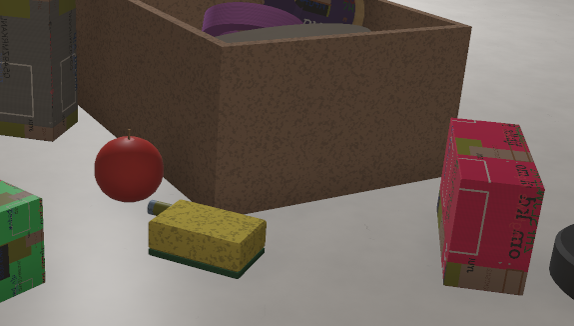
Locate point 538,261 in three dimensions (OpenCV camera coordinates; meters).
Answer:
(0.230, 0.090, 0.798)

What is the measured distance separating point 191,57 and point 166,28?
0.194 feet

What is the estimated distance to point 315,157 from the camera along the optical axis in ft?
2.85

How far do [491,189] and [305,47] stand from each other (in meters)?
0.23

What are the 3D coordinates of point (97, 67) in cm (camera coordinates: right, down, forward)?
(-23.1, -11.6, 104.1)

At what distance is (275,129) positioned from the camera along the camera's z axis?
0.83m

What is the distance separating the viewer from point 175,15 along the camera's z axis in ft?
3.81

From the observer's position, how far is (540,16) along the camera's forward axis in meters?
1.92

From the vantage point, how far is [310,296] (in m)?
0.70

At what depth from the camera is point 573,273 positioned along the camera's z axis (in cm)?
72.8

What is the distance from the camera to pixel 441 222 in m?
0.82

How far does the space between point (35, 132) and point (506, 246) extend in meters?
0.56

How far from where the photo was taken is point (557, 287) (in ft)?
2.47

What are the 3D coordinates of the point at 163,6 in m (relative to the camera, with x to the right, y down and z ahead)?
(-0.165, -0.209, 1.147)

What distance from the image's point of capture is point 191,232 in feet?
2.38
